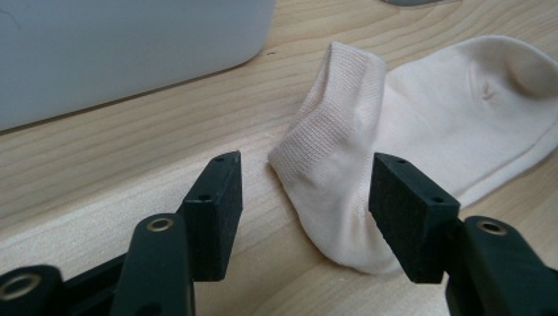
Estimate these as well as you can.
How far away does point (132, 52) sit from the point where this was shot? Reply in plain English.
Point (132, 52) is at a depth of 0.119 metres.
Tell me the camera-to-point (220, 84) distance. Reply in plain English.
The range from the camera to point (220, 84) is 0.158 metres.
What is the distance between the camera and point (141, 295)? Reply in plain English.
The camera sees point (141, 295) at a depth of 0.047 metres.
